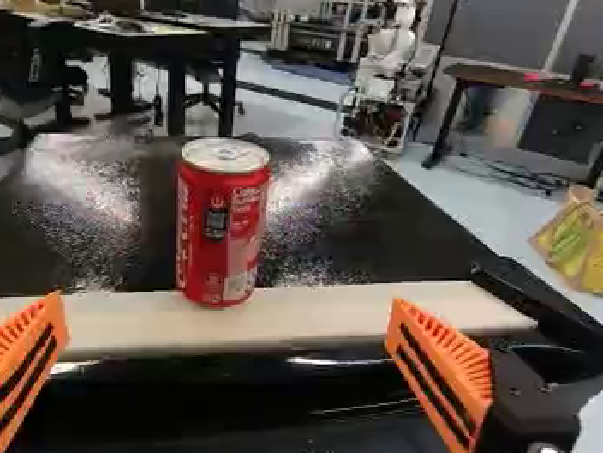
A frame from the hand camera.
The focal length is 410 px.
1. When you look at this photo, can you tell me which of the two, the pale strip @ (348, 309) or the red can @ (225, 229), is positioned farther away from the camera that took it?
Probably the pale strip.
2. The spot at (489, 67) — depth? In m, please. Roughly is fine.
Close to 3.19 m.
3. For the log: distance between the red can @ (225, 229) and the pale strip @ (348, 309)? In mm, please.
Looks like 116 mm.
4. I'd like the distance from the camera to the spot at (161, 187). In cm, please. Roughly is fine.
45 cm, roughly.
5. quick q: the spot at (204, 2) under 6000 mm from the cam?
Yes
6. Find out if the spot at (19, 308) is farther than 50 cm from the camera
No
